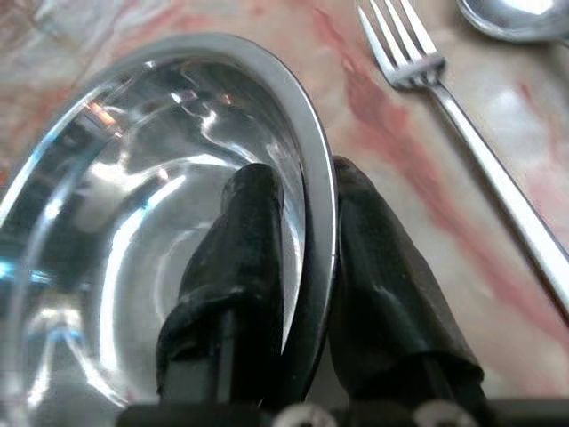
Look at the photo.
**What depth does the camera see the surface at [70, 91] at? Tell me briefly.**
27.6 centimeters or so.

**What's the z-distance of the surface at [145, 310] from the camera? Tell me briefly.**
Looks like 13.7 centimeters.

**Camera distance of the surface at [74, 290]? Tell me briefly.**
Estimated at 14.6 centimeters.

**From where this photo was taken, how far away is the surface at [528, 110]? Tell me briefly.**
Close to 11.5 centimeters.

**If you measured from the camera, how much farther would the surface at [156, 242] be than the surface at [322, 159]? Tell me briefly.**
7.2 centimeters, approximately.

